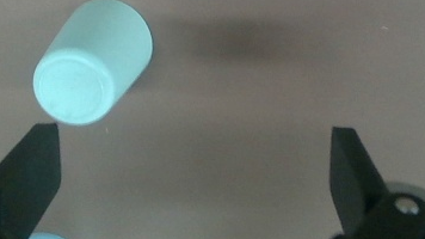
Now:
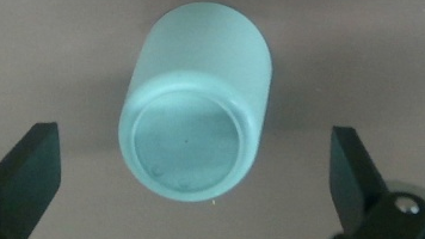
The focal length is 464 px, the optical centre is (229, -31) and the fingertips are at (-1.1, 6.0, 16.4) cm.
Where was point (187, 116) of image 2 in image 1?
[73, 75]
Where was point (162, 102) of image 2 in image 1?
[59, 65]
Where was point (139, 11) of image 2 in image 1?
out of view
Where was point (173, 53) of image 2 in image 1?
[74, 35]
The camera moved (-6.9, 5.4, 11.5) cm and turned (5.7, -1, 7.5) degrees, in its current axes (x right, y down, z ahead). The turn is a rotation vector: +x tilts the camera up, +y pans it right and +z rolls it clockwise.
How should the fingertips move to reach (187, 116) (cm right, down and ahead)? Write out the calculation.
Same point in image 1: (73, 75)
Lens distortion: small
Corrected for the turn = (73, 75) rotated by (-5.7, 1, -7.5) degrees = (96, 144)
Disparity in x = 96 - 187 = -91 px
Pixels from centre = 96 - 229 = -133 px
Depth = (focal length * move right - pixels from centre * move ahead) / disparity = (464 * (-6.9) - (-133) * 11.5) / (-91) = (-3201.6 - (-1529.5)) / (-91) = -1672.1 / (-91) = 18.4 cm
Right of the camera = (x - centre x) * depth / focal length = (187 - 229) * 18.4 / 464 = -1.7 cm
Down from the camera = (y - centre y) * depth / focal length = (116 - (-31)) * 18.4 / 464 = 5.8 cm
From the fingertips = (right, down, depth) - fingertips = (-1.7, 5.8, 18.4) - (-1.1, 6.0, 16.4) = (-0.6, -0.2, 2.0) cm
Would the fingertips close on that exact spot? no
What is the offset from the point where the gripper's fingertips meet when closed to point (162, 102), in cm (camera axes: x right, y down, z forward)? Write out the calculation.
Same point in image 1: (59, 65)
Lens distortion: small
Corrected for the turn = (59, 65) rotated by (-5.7, 1, -7.5) degrees = (81, 135)
Disparity in x = 81 - 162 = -81 px
Pixels from centre = 81 - 229 = -148 px
Depth = (focal length * move right - pixels from centre * move ahead) / disparity = (464 * (-6.9) - (-148) * 11.5) / (-81) = (-3201.6 - (-1702)) / (-81) = -1499.6 / (-81) = 18.5 cm
Right of the camera = (x - centre x) * depth / focal length = (162 - 229) * 18.5 / 464 = -2.7 cm
Down from the camera = (y - centre y) * depth / focal length = (102 - (-31)) * 18.5 / 464 = 5.3 cm
From the fingertips = (right, down, depth) - fingertips = (-2.7, 5.3, 18.5) - (-1.1, 6.0, 16.4) = (-1.6, -0.7, 2.1) cm
Would the fingertips close on that exact spot? no
